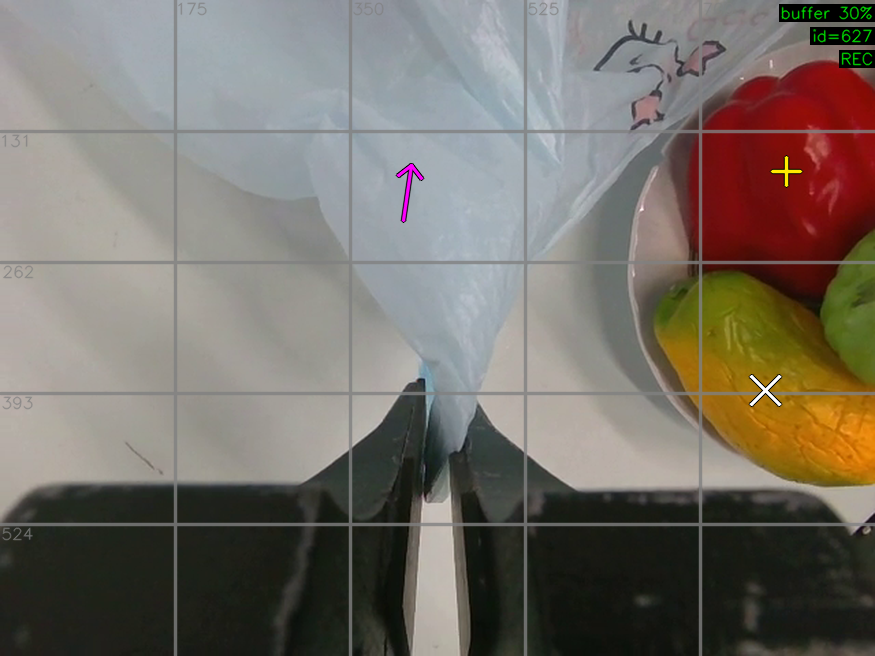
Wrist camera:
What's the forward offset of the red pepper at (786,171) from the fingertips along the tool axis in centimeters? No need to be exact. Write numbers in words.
Nine centimetres.
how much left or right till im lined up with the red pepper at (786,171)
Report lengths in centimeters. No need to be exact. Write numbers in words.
Thirteen centimetres to the right.
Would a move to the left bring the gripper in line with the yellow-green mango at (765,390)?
No.
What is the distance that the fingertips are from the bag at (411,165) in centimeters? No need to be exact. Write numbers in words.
Six centimetres.
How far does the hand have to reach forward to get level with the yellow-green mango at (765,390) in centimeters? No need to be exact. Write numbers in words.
Three centimetres.
